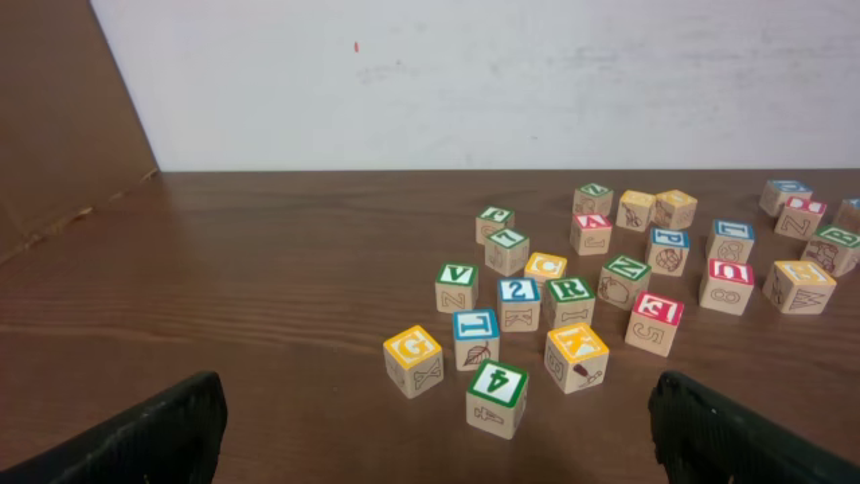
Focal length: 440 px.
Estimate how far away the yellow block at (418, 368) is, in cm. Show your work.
Actual span ≈ 4.1 cm
Endpoints: (399, 334), (429, 388)
Span in pixels = √((429 − 399)² + (388 − 334)²) = 62 px
Depth = focal length × actual span ÷ span in pixels = 440 × 4.1 ÷ 62 = 29.1 cm
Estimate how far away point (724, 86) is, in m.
0.522
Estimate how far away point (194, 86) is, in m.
0.607
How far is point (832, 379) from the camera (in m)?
0.284
